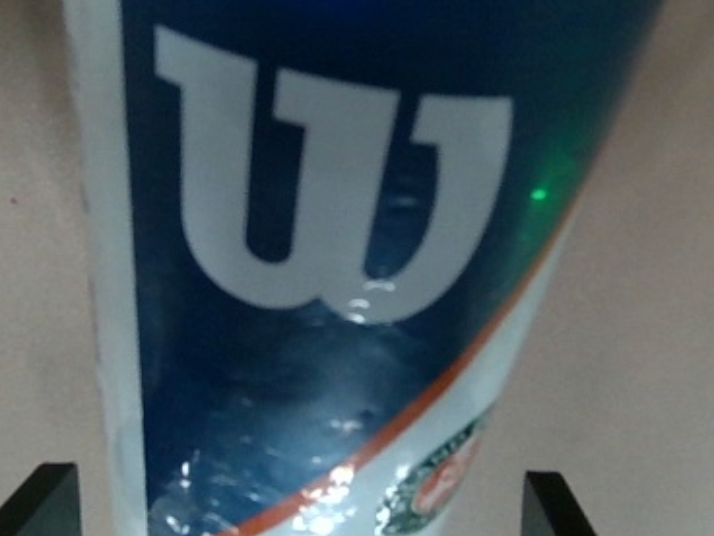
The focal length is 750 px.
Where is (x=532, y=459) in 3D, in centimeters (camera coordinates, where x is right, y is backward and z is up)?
(5.6, -24.3, -6.1)

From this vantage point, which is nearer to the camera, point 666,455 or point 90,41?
point 90,41

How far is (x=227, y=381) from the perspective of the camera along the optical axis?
94 millimetres

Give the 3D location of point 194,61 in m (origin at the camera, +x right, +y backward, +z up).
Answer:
(-0.015, -0.068, 0.019)

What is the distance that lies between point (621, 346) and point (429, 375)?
0.130 metres

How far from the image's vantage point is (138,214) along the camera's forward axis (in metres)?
0.084

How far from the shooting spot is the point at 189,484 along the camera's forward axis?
0.113 metres

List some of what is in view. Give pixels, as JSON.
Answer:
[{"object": "clear tube", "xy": [344, 243]}]

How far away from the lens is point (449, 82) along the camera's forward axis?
6.6cm

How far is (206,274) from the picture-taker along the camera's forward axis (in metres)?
0.084

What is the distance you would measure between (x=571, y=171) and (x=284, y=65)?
0.087 m

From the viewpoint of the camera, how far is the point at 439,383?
9.7cm

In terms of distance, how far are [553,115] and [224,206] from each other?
0.035m

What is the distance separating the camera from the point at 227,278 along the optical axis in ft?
0.272

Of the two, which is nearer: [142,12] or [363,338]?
[142,12]

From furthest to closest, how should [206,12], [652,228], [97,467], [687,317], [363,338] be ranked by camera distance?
[97,467]
[687,317]
[652,228]
[363,338]
[206,12]

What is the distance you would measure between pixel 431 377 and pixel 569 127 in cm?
5.3

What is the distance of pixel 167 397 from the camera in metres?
0.102
